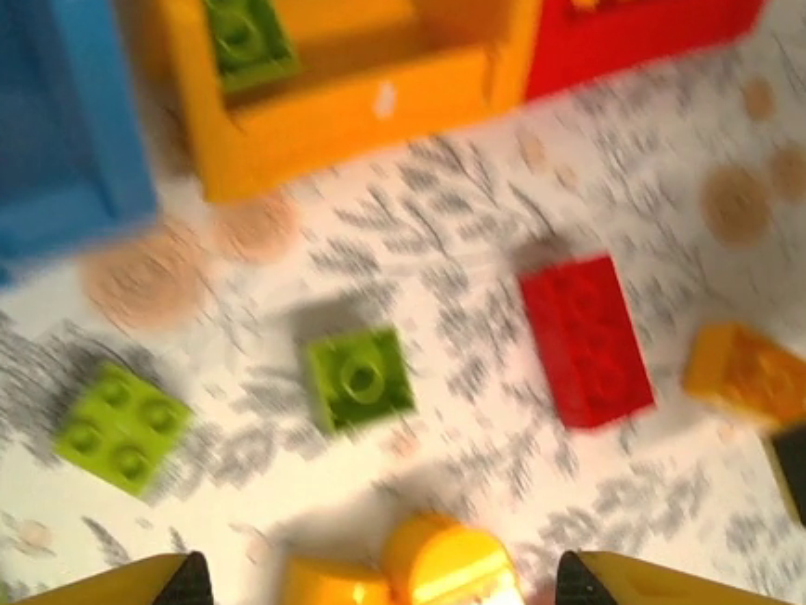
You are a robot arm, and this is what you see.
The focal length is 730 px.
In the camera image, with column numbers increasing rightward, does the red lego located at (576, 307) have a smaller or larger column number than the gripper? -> Larger.
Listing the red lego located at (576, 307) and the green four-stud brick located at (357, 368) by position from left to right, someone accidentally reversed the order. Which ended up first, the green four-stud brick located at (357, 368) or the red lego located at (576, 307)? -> The red lego.
